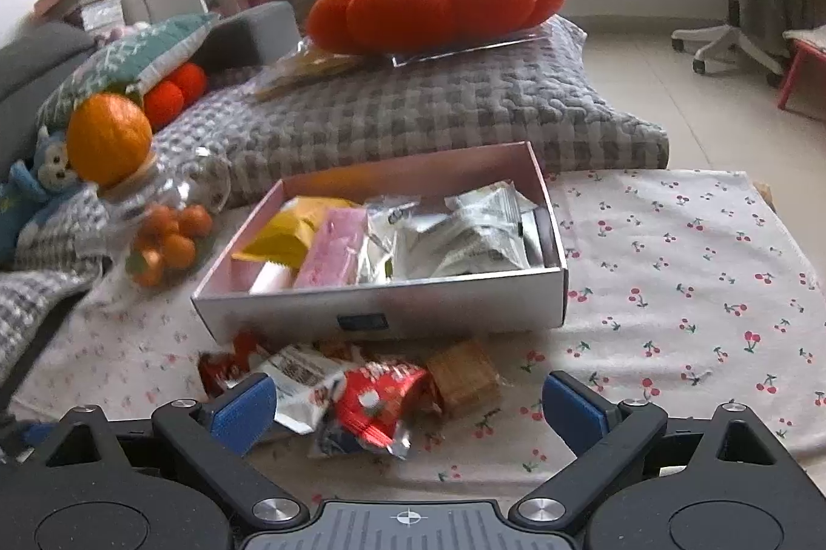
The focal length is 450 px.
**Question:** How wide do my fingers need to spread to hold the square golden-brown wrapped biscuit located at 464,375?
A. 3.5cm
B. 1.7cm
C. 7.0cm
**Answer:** A. 3.5cm

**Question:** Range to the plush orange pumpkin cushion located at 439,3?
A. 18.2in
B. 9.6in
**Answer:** A. 18.2in

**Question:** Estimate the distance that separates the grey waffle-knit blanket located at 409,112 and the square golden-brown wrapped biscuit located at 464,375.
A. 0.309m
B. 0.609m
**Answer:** A. 0.309m

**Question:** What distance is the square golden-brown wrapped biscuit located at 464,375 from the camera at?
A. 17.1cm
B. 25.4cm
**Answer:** B. 25.4cm

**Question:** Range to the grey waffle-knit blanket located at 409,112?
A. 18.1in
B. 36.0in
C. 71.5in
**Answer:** A. 18.1in

